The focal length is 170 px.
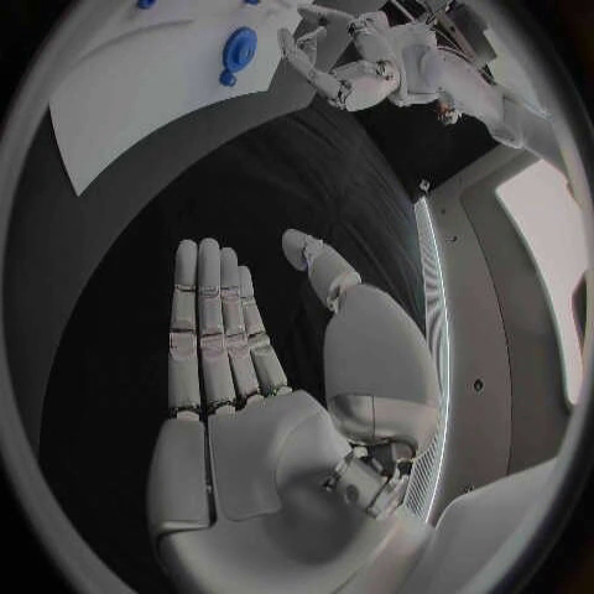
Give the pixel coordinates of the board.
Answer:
(123, 87)

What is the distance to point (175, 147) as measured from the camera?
188 millimetres

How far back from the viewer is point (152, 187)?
0.644ft
